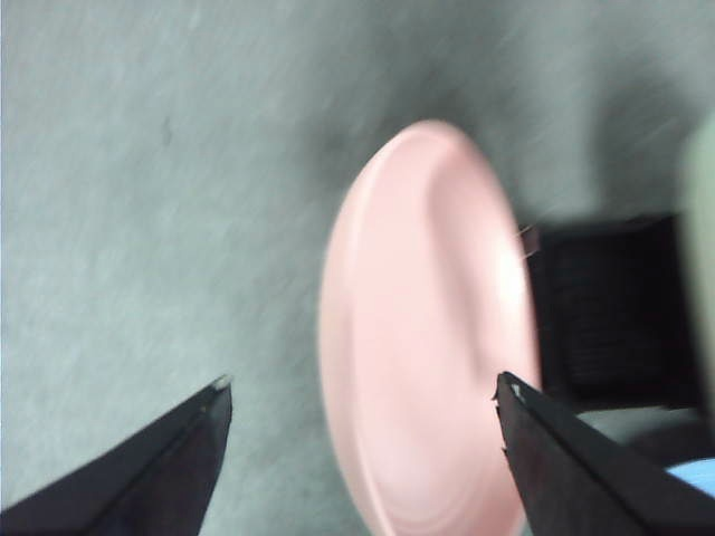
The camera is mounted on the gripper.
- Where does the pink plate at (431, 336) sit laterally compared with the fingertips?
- 3.3 cm to the right.
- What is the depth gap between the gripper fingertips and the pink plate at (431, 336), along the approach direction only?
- Approx. 12.9 cm.
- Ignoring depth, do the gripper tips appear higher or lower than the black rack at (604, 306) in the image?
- Lower.
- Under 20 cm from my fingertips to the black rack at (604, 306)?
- No.
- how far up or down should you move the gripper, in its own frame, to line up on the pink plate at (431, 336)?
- 5.4 cm down.
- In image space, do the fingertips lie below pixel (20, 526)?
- No.
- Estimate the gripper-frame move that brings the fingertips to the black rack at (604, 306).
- 14.8 cm to the right, 6.3 cm down and 18.5 cm forward.
